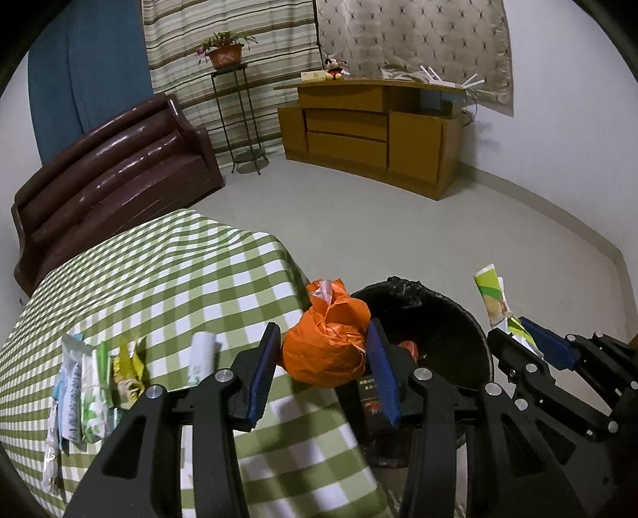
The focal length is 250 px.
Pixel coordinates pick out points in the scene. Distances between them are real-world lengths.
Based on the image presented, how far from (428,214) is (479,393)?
4.360ft

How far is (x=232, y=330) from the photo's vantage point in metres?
0.160

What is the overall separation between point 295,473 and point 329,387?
0.054 meters

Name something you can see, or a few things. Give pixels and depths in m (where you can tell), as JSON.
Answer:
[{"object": "white tube", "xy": [201, 355], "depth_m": 0.134}, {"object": "brown sofa", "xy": [108, 171]}, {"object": "knotted orange plastic bag", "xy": [325, 343], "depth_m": 0.098}, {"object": "black-lined trash bin", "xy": [471, 319], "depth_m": 0.260}, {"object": "green checked tablecloth", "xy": [160, 271], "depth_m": 0.229}, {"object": "plant stand", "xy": [239, 120], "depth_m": 1.747}]

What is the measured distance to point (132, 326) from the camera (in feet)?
0.565

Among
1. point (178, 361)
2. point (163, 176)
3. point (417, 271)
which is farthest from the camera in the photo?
point (163, 176)

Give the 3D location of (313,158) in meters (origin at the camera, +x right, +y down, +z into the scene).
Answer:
(-0.072, -0.857, 1.789)

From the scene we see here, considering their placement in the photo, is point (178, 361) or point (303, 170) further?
point (303, 170)

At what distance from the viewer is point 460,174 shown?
5.011ft

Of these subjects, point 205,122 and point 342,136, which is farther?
point 205,122

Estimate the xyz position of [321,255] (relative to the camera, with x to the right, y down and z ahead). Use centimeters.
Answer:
(-0.7, -5.3, 109.5)

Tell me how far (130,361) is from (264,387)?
135mm

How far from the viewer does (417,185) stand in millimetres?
1340

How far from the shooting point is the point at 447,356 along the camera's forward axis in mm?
289

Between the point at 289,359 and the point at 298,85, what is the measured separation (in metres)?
1.769

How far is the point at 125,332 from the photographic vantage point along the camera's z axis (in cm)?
16.8

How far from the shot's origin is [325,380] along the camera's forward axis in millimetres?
101

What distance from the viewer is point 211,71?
1.471 m
